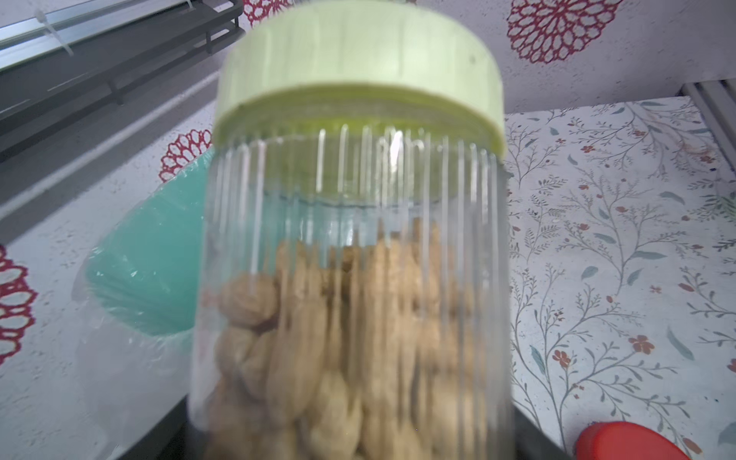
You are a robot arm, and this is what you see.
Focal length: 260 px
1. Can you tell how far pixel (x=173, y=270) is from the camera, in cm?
24.1 cm
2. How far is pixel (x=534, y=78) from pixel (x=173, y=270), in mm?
760 mm
